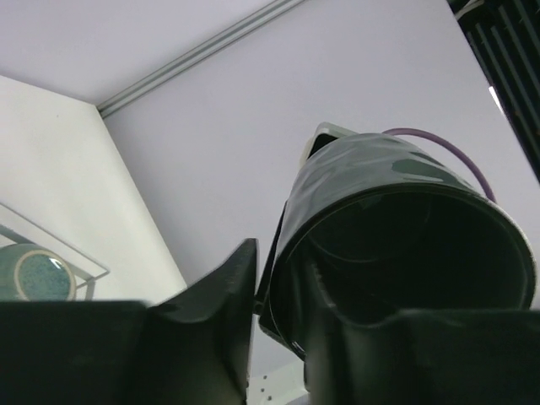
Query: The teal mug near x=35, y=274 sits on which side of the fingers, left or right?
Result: Left.
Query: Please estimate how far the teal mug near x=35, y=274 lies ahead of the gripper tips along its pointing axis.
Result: 0.078 metres.
